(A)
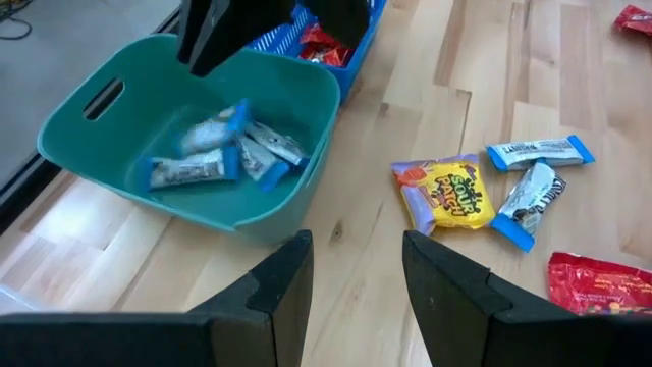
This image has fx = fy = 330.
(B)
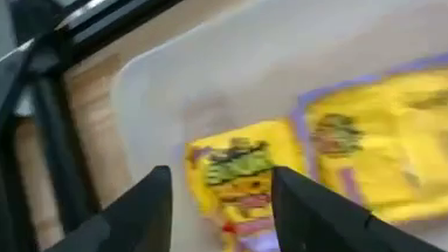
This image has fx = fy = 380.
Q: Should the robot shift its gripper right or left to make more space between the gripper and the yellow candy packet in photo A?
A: left
